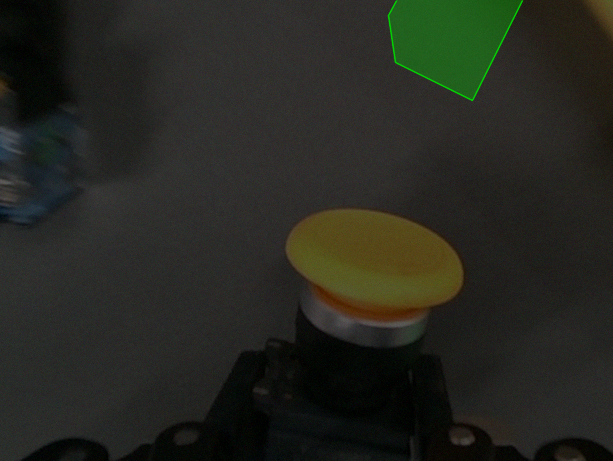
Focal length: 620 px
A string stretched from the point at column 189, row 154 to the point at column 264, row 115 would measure 0.025 m.
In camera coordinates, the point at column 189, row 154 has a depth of 0.179 m.
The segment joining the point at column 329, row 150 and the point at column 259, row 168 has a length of 0.021 m.
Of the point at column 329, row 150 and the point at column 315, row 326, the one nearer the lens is the point at column 315, row 326.
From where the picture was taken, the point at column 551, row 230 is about 0.177 m away.
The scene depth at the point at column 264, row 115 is 0.173 m.
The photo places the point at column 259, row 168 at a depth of 0.179 m.
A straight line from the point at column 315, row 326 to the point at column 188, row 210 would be 0.068 m long.
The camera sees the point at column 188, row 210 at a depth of 0.185 m.
